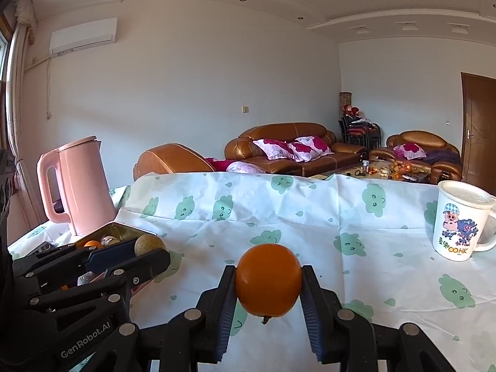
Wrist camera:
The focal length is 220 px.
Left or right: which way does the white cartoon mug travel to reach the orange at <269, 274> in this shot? left
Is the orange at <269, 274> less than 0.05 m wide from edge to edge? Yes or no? Yes.
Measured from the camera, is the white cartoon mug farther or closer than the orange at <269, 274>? farther
